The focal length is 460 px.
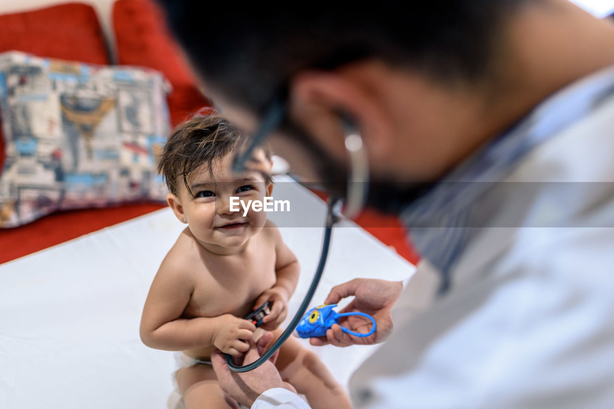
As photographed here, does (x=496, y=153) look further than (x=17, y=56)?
No

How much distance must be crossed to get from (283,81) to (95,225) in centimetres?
110

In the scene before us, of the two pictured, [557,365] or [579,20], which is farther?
[579,20]

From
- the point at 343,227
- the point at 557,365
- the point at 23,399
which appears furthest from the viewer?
the point at 343,227

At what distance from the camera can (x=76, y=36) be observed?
5.09 ft

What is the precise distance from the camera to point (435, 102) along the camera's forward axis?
0.38 m

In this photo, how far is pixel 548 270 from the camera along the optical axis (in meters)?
0.35

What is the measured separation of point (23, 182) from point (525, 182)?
1.29 metres

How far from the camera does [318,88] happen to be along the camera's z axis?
1.18ft

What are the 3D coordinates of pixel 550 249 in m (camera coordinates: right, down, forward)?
(0.19, 0.03, 0.35)

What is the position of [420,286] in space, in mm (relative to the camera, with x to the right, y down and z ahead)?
(127, 92, 518)

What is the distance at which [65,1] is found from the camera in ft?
5.31

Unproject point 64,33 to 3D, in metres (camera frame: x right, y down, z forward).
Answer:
(-0.80, -0.57, 1.53)

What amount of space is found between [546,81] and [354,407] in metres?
0.36

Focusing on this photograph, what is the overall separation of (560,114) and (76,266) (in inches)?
41.7

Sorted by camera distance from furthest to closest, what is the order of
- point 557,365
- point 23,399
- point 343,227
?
1. point 343,227
2. point 23,399
3. point 557,365

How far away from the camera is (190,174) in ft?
2.41

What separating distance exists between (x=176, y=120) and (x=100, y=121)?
0.31m

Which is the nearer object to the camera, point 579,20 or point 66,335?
point 579,20

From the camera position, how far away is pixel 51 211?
4.27 feet

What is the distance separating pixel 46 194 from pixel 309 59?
3.78ft

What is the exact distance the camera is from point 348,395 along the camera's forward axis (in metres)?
0.83

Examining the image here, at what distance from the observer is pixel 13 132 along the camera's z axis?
4.27 ft
